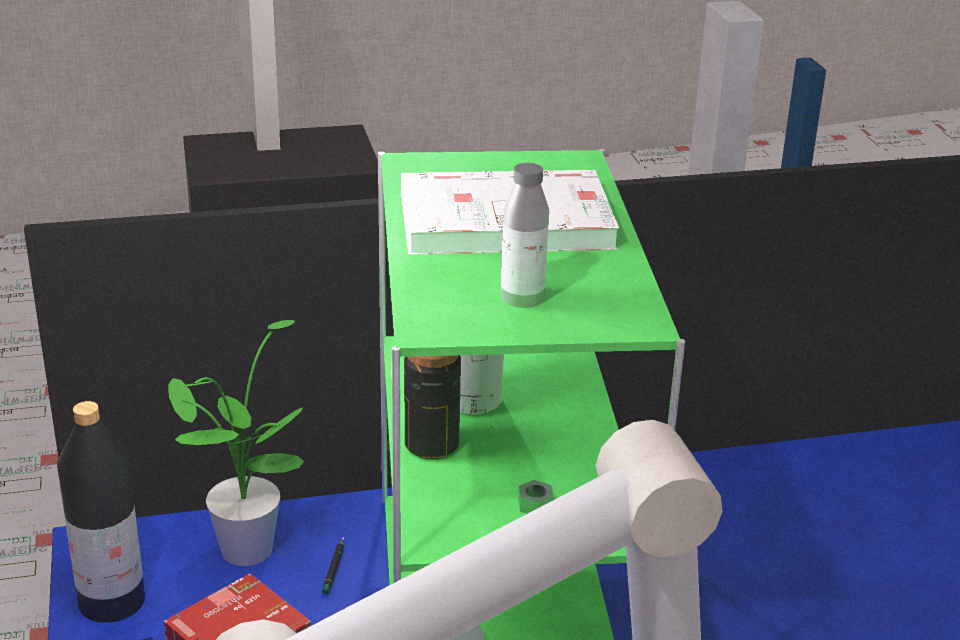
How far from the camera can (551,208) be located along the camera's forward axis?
163.4cm

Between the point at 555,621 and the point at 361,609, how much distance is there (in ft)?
2.211

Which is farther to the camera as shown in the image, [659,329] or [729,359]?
[729,359]

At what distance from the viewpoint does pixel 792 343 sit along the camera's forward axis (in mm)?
2570

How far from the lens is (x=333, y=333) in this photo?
2340 millimetres

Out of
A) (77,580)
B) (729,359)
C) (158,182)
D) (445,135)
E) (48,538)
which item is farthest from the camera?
(445,135)

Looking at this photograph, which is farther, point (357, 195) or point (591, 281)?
point (357, 195)

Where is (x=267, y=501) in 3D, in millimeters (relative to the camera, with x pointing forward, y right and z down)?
(1957, -294, 251)

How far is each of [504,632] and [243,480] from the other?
414 millimetres

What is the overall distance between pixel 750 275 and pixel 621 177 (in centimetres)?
265.4

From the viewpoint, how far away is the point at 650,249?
2.400 metres

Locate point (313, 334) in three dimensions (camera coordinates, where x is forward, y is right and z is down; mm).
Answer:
(2332, -275, 24)

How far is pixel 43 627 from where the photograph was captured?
117.78 inches

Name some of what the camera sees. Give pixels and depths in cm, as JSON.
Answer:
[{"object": "bottle", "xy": [525, 239], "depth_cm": 144.6}, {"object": "pen", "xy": [333, 567], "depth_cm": 196.3}]

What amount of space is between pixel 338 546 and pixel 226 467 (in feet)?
1.594

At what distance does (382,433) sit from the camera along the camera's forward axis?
204.7 cm

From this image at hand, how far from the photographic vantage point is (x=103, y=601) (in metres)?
1.852

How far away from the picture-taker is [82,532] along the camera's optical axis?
179.7 centimetres
